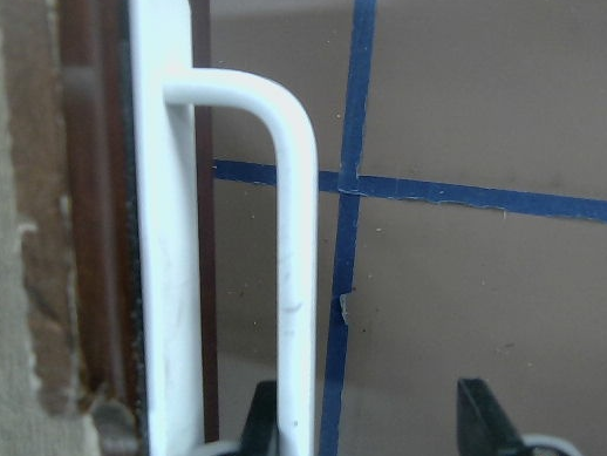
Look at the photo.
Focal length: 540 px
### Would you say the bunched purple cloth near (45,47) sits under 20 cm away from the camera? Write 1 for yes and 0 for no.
Not in view.

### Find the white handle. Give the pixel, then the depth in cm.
(298,280), 12.5 cm

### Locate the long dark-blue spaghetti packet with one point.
Long dark-blue spaghetti packet not visible.

